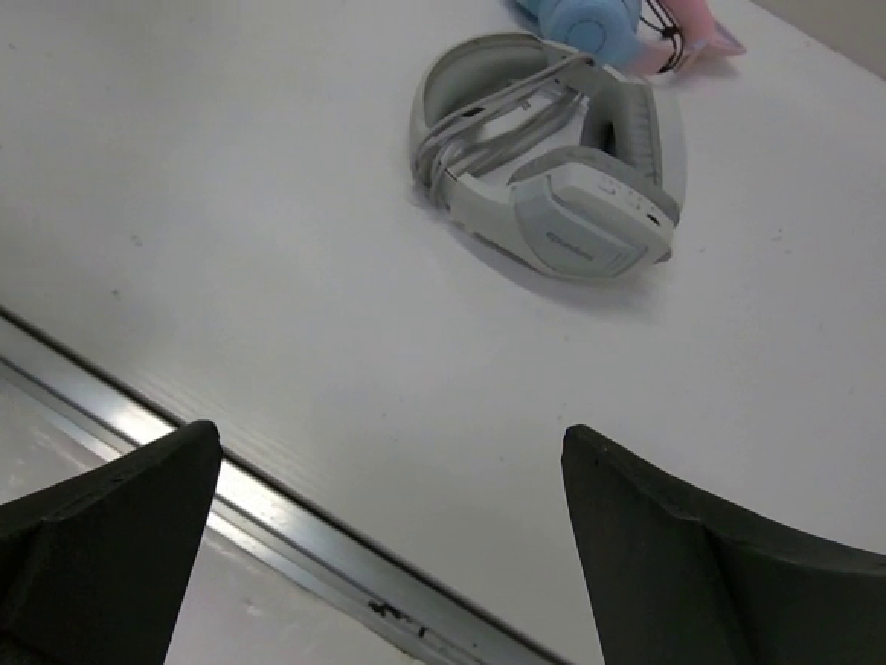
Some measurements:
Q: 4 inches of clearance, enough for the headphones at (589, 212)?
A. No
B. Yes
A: A
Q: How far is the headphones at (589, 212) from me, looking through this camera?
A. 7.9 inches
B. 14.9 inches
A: B
